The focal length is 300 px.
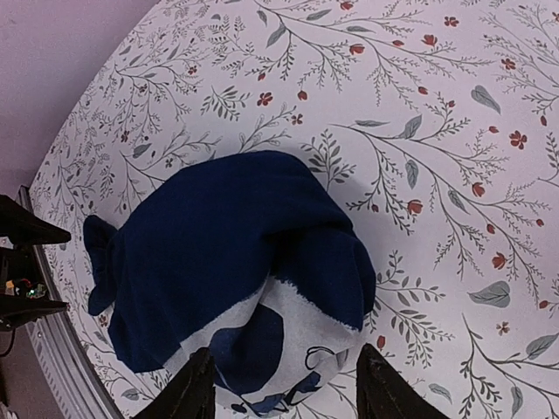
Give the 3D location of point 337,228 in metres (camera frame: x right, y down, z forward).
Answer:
(0.036, 0.013, 0.188)

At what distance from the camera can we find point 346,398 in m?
0.188

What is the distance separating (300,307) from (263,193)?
0.073 metres

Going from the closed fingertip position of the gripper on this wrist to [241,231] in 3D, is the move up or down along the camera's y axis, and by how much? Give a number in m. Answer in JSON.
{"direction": "up", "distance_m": 0.039}

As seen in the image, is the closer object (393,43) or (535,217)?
(535,217)

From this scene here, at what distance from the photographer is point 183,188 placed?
207mm

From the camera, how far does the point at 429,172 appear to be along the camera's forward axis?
0.208 meters

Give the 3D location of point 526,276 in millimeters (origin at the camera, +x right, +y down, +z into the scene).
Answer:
(178, 50, 162)

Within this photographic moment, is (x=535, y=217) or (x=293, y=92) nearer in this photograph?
(x=535, y=217)

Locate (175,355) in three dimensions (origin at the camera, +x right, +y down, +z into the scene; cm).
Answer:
(-8.0, 11.2, 19.7)

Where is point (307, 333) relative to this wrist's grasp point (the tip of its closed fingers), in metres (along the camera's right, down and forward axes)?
(0.013, 0.019, 0.064)

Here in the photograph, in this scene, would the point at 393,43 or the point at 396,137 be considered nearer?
the point at 396,137

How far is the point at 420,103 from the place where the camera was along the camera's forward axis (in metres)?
0.222

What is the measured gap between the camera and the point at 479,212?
18.7cm

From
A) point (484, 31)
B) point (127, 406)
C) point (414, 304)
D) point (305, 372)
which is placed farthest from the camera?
point (127, 406)

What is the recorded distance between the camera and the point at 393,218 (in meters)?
0.210

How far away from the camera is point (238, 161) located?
218 mm

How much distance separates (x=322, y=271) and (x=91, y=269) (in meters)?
0.310

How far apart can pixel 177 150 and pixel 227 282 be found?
0.630ft

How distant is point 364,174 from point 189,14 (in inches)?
15.00

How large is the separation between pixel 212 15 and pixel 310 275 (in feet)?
1.265

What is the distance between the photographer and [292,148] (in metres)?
0.255

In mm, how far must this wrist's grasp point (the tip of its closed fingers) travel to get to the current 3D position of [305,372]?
74

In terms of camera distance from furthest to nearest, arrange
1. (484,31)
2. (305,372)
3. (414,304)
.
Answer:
(484,31), (414,304), (305,372)

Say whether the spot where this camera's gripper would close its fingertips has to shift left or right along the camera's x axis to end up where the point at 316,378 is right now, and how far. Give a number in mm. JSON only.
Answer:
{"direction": "right", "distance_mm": 22}

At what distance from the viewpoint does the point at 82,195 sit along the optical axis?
365 mm

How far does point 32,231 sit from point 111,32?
461 millimetres
